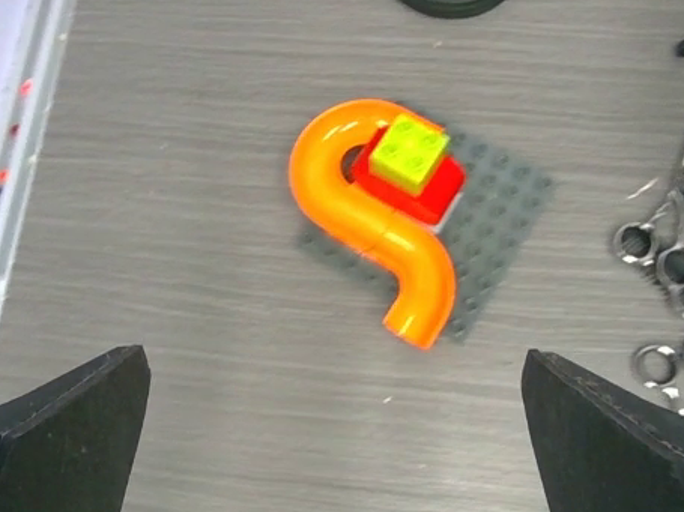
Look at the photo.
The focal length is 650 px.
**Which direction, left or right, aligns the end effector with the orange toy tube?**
right

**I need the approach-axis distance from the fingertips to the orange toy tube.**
0.212 meters

